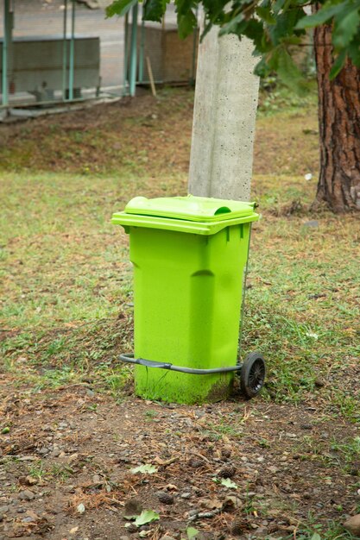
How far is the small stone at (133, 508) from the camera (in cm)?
582.1
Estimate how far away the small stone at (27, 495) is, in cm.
602.1
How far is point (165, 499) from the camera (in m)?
5.94
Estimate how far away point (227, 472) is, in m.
6.33
